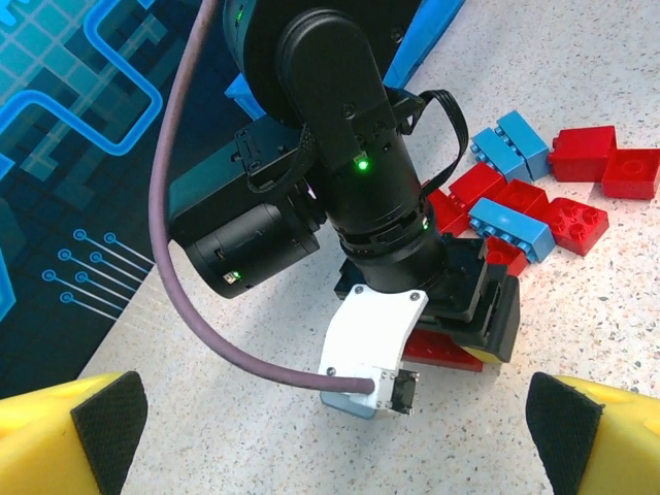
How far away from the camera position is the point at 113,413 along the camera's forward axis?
0.267 ft

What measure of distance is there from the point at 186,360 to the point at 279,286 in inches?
6.29

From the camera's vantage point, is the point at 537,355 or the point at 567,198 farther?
the point at 567,198

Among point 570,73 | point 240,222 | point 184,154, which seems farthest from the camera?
point 184,154

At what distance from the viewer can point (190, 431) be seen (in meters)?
0.439

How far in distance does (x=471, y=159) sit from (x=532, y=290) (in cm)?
16.3

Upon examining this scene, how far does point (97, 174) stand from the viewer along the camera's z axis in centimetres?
62.2

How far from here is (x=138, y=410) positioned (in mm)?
91

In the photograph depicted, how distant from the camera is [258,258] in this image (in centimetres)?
20.2

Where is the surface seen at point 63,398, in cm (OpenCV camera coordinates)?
(-5.0, 2.9, 7.5)

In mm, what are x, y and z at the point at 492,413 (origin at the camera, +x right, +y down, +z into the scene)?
(115, 117, 281)

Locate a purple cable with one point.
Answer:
(184,306)

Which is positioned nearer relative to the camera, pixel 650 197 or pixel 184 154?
pixel 650 197

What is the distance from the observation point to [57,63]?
1.851ft

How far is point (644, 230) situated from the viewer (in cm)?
28.7

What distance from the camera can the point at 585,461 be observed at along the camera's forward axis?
0.073 metres

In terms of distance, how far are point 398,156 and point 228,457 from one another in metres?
0.345

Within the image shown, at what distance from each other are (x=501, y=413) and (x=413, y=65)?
0.435 metres
